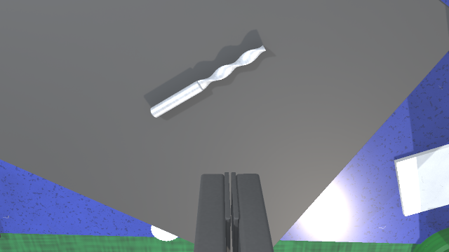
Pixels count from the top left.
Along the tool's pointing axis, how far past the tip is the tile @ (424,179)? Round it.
18 centimetres along the approach axis.
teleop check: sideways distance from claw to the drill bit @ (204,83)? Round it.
My estimate is 1 centimetre to the left.
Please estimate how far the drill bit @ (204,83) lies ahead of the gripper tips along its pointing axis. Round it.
About 9 centimetres along the axis.
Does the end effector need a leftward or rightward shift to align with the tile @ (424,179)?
It's right for the tile @ (424,179).
